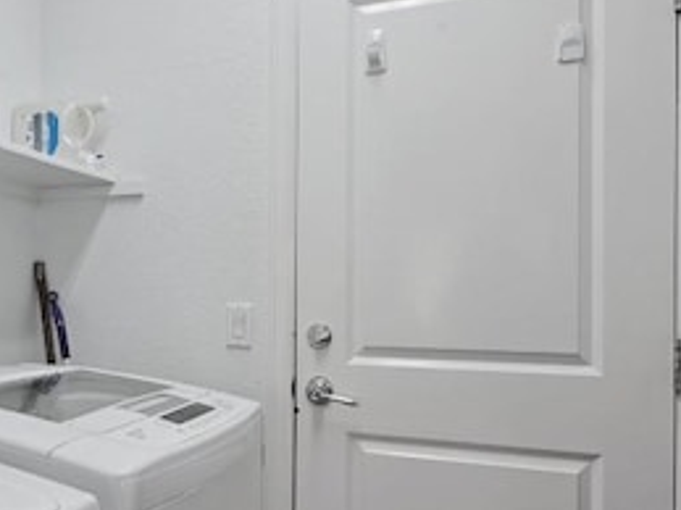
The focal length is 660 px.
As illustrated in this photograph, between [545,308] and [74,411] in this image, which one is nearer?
[74,411]

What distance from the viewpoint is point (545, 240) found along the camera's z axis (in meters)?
1.77

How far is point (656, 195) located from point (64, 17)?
1692 millimetres

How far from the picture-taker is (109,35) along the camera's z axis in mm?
1967

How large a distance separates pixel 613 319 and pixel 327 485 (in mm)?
788

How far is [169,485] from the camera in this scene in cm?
96

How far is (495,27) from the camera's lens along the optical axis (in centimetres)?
181

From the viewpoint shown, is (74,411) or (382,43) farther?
(382,43)

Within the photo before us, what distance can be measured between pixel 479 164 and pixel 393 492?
855mm

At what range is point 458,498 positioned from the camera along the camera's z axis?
1749mm

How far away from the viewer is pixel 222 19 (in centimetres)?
192

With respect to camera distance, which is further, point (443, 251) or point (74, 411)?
point (443, 251)

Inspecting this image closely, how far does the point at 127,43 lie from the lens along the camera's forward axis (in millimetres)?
1953

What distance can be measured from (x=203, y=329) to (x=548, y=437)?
0.90m

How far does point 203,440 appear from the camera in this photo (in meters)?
1.10

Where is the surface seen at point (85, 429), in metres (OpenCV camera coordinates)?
(-0.41, 0.28, 0.99)

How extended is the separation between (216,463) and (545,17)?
1319 mm

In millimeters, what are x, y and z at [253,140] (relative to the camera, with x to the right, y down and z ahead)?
(-262, -317, 1877)

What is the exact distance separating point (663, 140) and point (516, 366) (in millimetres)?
597

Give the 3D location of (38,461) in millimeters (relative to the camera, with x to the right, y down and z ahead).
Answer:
(-437, 300, 870)

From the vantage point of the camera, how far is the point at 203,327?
1869mm
